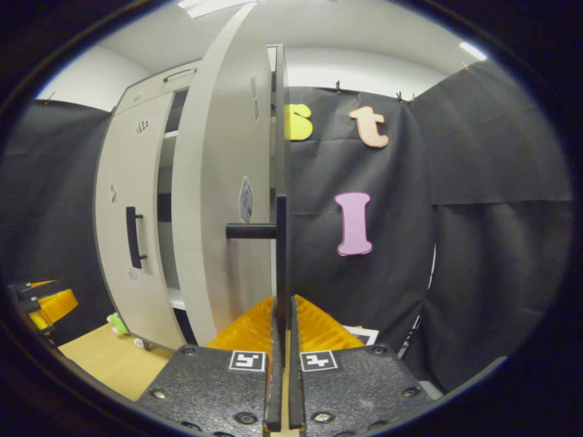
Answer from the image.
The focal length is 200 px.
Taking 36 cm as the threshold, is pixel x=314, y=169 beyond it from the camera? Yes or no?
Yes.

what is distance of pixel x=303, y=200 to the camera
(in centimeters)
Around 85.9 cm.

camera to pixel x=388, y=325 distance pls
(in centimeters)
84.9 cm from the camera.

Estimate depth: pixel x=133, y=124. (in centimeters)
Around 31.7 cm.

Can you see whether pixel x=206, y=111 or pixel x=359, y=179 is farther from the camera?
Pixel x=359, y=179 is the more distant one.

